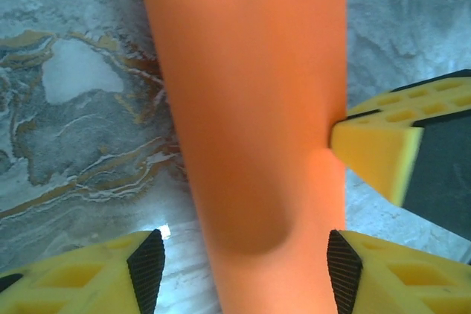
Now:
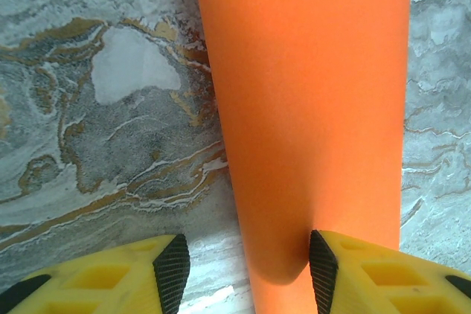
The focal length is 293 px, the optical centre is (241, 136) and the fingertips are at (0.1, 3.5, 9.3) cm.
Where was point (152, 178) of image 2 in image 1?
[100, 170]
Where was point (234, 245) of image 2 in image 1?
[180, 232]
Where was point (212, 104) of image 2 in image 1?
[152, 104]
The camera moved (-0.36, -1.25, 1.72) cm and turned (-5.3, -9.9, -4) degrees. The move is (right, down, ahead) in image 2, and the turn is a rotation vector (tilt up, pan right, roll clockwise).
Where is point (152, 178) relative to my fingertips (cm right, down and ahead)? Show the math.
In image 1: (100, 170)
Lens distortion: small
Without the rotation = (100, 170) rotated by (5.3, 9.9, 4) degrees = (158, 134)
Shift in y = 134 − 178 = -44 px
Pixels from centre = 134 − 136 = -2 px
Depth = (focal length × move down − pixels from centre × move ahead) / shift = (293 × (-1.25) − (-2) × 1.72) / (-44) = (-366.25 − (-3.44)) / (-44) = -362.81 / (-44) = 8.2 cm
Right of the camera = (x − centre x) × depth / focal length = (152 − 241) × 8.2 / 293 = -2.5 cm
Down from the camera = (y − centre y) × depth / focal length = (178 − 136) × 8.2 / 293 = 1.2 cm
From the fingertips = (right, down, depth) − fingertips = (-2.5, 1.2, 8.2) − (0.1, 3.5, 9.3) = (-2.6, -2.3, -1.1) cm
Between the fingers? no
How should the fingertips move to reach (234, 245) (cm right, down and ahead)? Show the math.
In image 1: (180, 232)
Lens distortion: small
Without the rotation = (180, 232) rotated by (5.3, 9.9, 4) degrees = (227, 198)
Shift in y = 198 − 245 = -47 px
Pixels from centre = 198 − 136 = 62 px
Depth = (focal length × move down − pixels from centre × move ahead) / shift = (293 × (-1.25) − 62 × 1.72) / (-47) = (-366.25 − 106.64) / (-47) = -472.89 / (-47) = 10.1 cm
Right of the camera = (x − centre x) × depth / focal length = (234 − 241) × 10.1 / 293 = -0.2 cm
Down from the camera = (y − centre y) × depth / focal length = (245 − 136) × 10.1 / 293 = 3.8 cm
From the fingertips = (right, down, depth) − fingertips = (-0.2, 3.8, 10.1) − (0.1, 3.5, 9.3) = (-0.3, 0.3, 0.8) cm
Between the fingers? maybe
